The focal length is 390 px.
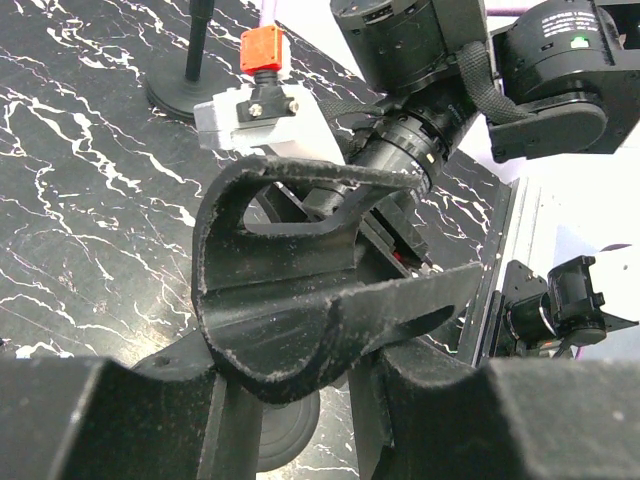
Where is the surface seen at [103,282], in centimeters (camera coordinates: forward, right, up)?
(37.1, -19.9, -3.7)

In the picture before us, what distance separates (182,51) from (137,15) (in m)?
0.083

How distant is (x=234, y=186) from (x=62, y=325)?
35.5cm

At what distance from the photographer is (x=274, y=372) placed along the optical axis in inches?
2.74

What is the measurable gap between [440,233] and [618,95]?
37.9 cm

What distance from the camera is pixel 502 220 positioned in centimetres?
64.5

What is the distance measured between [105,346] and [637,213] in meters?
0.815

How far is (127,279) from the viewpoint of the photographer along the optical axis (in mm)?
380

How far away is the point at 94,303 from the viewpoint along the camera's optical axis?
36.0cm

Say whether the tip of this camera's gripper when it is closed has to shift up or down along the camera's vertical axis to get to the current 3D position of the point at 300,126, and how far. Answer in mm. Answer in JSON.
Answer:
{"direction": "up", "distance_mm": 73}

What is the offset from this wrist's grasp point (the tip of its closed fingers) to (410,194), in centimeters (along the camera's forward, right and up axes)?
(8.4, 6.0, 4.7)

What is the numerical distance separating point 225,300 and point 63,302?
0.344 meters

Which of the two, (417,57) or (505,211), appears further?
(505,211)

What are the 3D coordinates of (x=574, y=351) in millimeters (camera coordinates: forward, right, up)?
(519, 351, -145)

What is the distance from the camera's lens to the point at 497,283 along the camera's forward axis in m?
0.562

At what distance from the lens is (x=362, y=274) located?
218mm

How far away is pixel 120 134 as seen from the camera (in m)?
0.443

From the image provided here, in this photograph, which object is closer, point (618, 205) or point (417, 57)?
point (417, 57)

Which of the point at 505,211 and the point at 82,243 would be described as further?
the point at 505,211

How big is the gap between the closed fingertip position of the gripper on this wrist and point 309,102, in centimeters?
9.3

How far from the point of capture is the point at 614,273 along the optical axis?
399 mm

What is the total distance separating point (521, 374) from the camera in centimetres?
3.3

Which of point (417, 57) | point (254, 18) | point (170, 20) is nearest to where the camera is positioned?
point (417, 57)

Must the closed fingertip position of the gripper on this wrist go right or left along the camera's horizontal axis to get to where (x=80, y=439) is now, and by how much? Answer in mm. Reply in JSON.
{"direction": "left", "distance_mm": 16}

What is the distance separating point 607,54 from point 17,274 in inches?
17.88

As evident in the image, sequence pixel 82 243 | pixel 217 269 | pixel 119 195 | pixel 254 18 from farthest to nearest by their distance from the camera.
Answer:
pixel 254 18 > pixel 119 195 > pixel 82 243 > pixel 217 269

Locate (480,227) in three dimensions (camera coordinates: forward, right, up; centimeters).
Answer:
(60.1, 25.8, 2.4)
